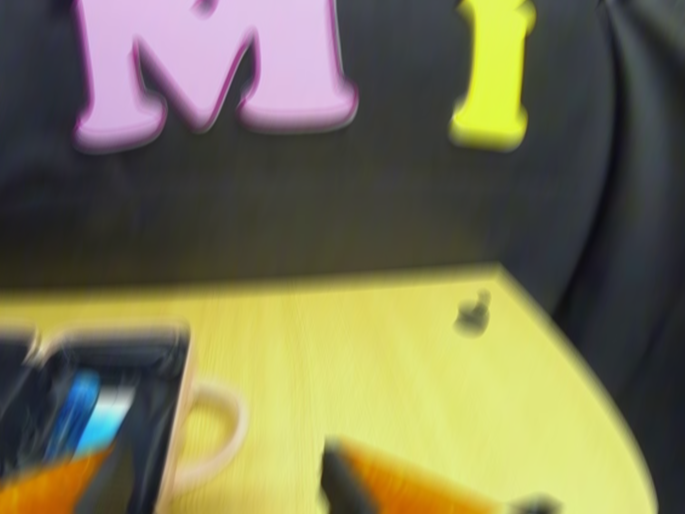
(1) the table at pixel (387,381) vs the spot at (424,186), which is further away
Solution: the spot at (424,186)
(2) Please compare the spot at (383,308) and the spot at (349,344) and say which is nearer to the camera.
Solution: the spot at (349,344)
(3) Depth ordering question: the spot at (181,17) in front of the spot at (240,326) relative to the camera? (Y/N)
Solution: Y
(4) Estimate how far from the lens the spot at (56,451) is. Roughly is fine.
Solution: around 12 in
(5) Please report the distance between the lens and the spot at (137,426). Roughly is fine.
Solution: around 14 in
